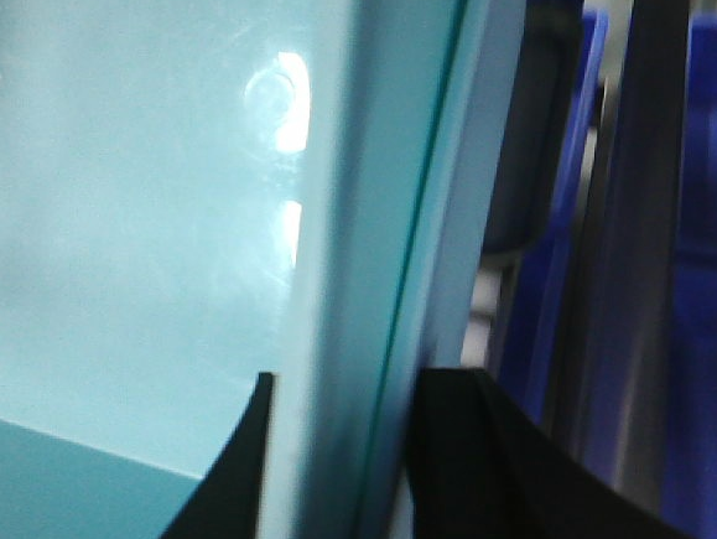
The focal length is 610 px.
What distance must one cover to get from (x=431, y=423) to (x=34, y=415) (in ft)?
0.608

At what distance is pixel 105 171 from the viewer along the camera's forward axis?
0.670ft

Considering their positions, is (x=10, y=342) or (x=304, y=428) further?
(x=10, y=342)

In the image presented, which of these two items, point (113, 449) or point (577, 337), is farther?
point (577, 337)

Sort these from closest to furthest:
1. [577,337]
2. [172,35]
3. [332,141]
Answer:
[332,141]
[172,35]
[577,337]

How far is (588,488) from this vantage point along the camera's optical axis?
0.247ft

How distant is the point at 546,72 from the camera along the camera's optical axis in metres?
0.397

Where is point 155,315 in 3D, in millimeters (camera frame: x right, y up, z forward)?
(-67, -15, 203)

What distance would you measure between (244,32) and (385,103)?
0.387 feet

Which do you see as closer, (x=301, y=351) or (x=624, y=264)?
(x=301, y=351)

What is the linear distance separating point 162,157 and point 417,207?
0.413 ft

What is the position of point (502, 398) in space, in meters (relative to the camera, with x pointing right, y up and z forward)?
(0.023, -0.020, 0.098)

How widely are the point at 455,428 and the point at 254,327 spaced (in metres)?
0.111

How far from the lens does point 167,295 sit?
20.1 cm

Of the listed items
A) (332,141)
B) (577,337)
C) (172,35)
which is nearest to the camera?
(332,141)

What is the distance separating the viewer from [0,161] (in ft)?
0.722

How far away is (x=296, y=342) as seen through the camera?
0.250ft

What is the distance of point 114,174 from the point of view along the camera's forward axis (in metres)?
0.203

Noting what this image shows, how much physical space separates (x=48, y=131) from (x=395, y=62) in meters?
0.172

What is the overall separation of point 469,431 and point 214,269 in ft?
0.401

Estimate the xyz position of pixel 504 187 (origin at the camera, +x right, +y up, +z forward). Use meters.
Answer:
(0.087, 0.049, 0.362)

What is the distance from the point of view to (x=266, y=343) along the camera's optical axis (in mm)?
192

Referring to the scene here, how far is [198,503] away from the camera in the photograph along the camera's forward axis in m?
0.077
